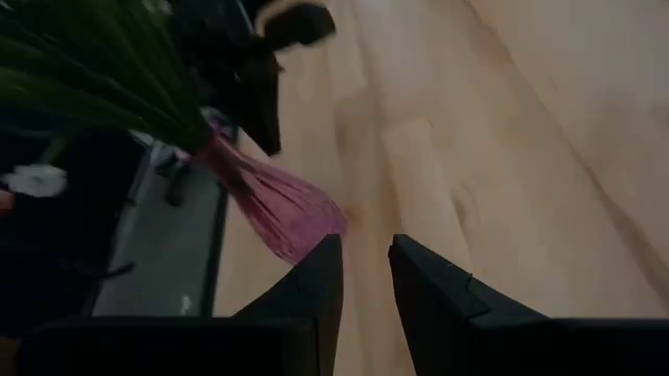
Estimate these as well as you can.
> How much distance separates the camera from the point at (174, 234)? Measure in metres. Format: JSON
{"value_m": 1.757}
> What depth does the camera see the point at (518, 271) at? Measure in metres. Format: JSON
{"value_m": 0.219}
> Which of the point at (364, 231) or the point at (74, 168) is the shorter distance from the camera? Format: JSON
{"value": "point at (364, 231)"}
> Which is the more faraway one, the point at (369, 190) or the point at (468, 208)? Format: JSON
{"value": "point at (369, 190)"}
> Find the distance between the point at (349, 253) and the camera. Measure in metres. Format: JSON
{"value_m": 0.289}
